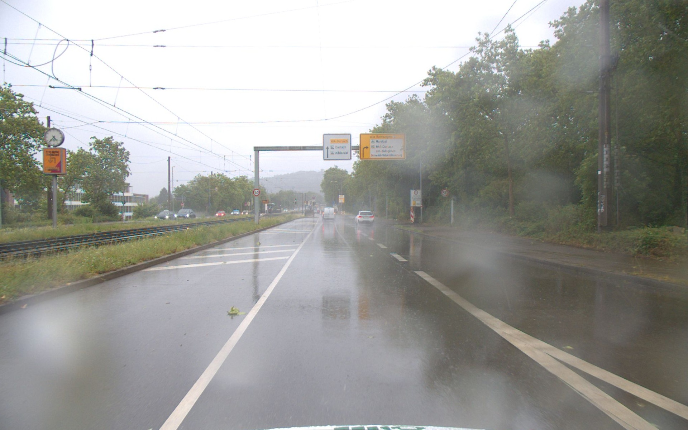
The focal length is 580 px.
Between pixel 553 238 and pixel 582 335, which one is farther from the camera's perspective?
pixel 553 238

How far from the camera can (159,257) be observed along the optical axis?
15892mm

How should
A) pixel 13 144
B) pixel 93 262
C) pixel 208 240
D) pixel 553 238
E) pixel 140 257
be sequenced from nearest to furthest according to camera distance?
pixel 93 262
pixel 140 257
pixel 208 240
pixel 553 238
pixel 13 144

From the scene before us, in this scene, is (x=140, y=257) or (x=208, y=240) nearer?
(x=140, y=257)

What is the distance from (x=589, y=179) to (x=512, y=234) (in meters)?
7.45

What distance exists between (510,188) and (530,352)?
28.2m

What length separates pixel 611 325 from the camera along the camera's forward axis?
796 centimetres

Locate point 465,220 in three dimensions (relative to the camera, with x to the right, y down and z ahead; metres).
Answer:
(8.22, 0.64, 40.98)

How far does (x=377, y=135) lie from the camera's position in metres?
45.9

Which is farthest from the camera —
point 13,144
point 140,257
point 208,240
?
point 13,144

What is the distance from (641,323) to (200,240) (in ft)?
53.9

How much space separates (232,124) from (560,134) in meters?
24.7

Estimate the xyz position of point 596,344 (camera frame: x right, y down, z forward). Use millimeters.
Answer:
(2949, 1510, 6911)

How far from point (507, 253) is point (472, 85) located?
627 inches

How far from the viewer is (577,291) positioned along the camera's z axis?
11.3 metres

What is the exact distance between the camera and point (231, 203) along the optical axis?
45.8 meters

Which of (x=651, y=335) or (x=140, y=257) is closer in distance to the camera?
(x=651, y=335)

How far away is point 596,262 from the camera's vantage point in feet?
51.9

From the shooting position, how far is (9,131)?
55197mm

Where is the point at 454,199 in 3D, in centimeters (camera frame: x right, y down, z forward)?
(841, -89, 4648)

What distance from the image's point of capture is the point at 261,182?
46.1 meters

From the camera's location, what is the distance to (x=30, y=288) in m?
9.35

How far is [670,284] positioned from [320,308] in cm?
3540
